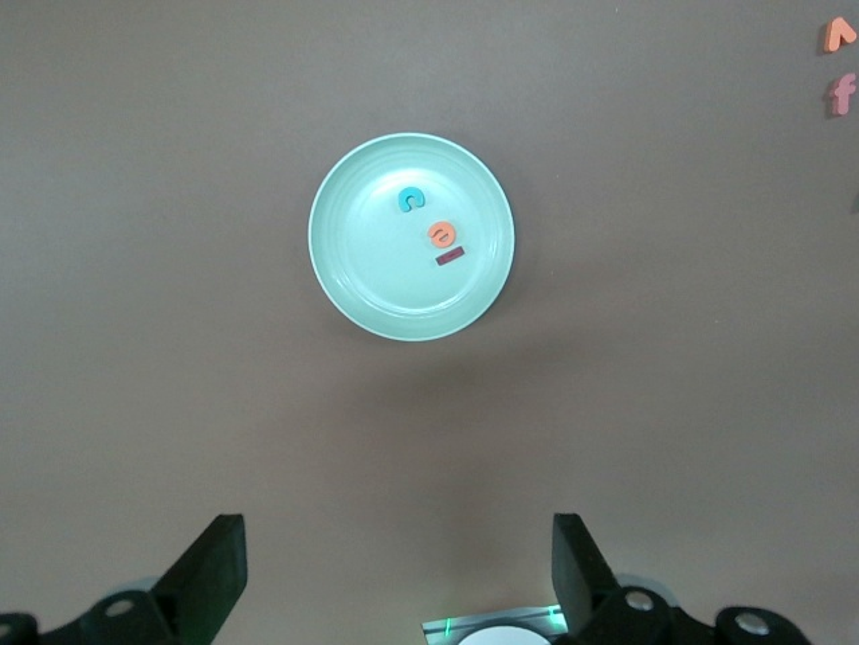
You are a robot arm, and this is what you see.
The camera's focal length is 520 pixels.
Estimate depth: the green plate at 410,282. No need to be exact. roughly 21 inches
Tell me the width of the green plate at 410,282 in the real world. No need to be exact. roughly 8 inches
